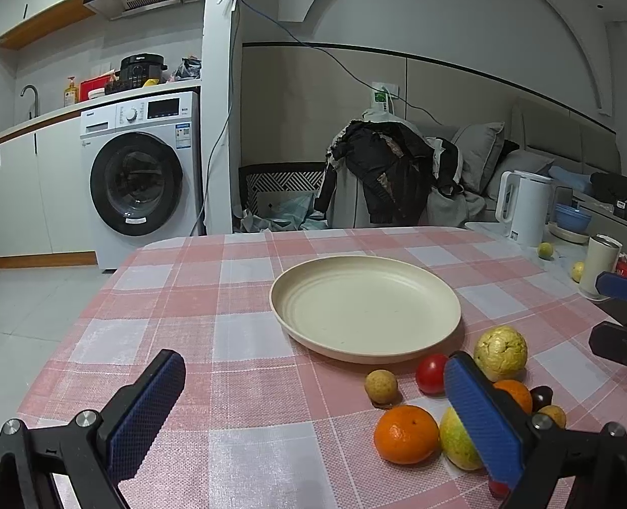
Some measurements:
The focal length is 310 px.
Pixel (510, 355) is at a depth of 24 centimetres.
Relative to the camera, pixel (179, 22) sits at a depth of 151 centimetres.
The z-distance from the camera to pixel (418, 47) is 178 centimetres.
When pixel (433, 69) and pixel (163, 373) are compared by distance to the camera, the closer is pixel (163, 373).
